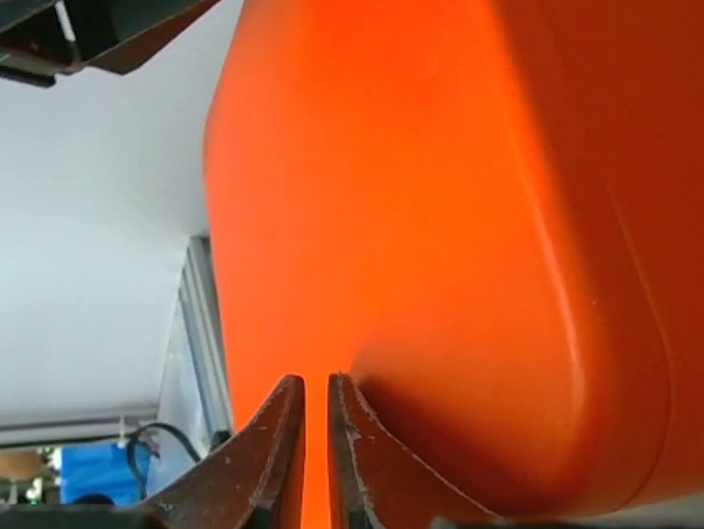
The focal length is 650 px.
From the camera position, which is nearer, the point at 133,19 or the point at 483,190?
the point at 483,190

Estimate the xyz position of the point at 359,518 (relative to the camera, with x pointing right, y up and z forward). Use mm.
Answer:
(1, -29, 72)

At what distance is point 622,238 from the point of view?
0.092 m

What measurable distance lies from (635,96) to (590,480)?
6.0 centimetres

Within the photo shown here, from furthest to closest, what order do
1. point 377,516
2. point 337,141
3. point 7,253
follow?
1. point 7,253
2. point 337,141
3. point 377,516

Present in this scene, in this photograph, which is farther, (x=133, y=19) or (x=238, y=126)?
(x=238, y=126)

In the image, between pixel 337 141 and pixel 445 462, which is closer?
pixel 445 462

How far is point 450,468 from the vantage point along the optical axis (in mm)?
108

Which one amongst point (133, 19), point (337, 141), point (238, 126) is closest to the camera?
point (337, 141)

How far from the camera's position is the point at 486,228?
0.102 meters

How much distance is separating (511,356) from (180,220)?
0.561 m

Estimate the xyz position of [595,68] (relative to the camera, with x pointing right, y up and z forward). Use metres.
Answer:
(0.039, 0.031, 0.105)

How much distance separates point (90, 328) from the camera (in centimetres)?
68.0

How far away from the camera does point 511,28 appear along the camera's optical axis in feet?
0.339

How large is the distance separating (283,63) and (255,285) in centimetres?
7.0

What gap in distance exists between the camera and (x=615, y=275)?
0.292 ft

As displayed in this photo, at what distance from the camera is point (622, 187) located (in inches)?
3.78

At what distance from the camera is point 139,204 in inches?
23.36

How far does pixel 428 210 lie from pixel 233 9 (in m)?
0.428

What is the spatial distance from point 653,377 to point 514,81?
47 mm

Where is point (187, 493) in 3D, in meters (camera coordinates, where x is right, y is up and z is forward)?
(-0.021, -0.029, 0.079)

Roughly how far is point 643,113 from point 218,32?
17.77 inches

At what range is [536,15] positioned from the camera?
0.106 meters
